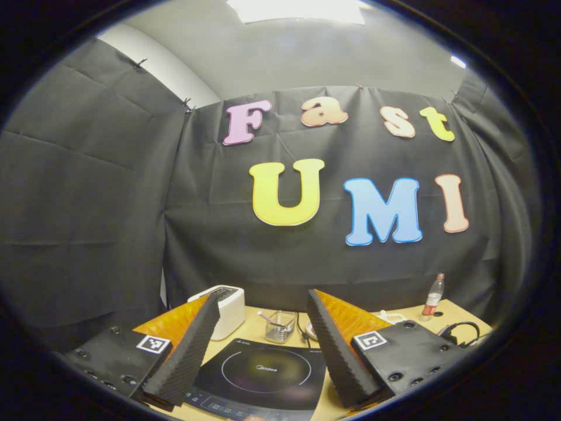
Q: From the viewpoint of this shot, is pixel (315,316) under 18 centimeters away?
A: yes
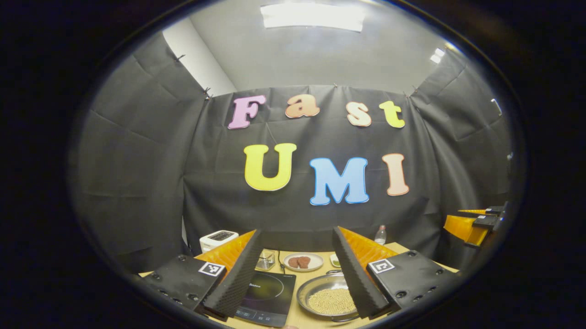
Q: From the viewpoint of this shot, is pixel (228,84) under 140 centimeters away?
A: no
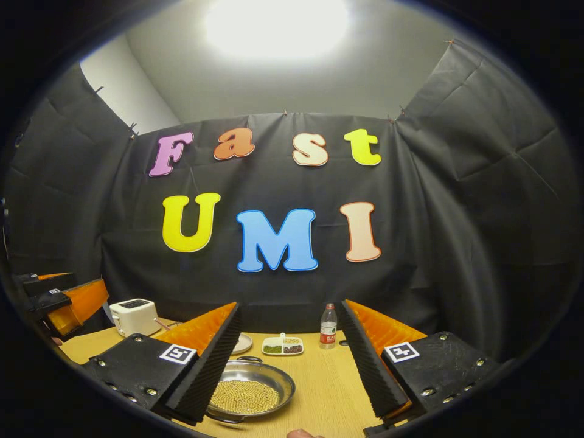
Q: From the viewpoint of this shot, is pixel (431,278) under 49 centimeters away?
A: no
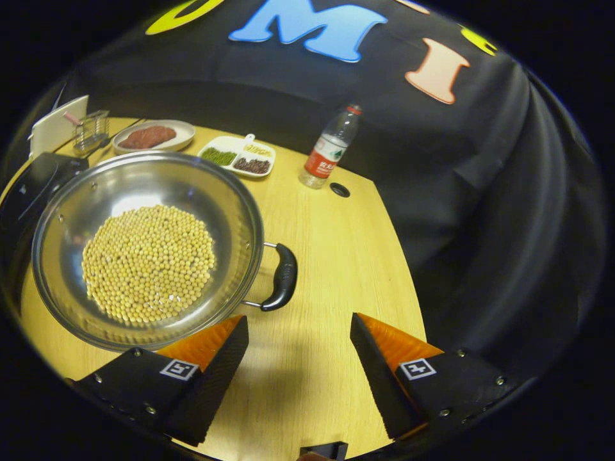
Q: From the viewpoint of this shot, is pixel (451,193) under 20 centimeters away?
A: no
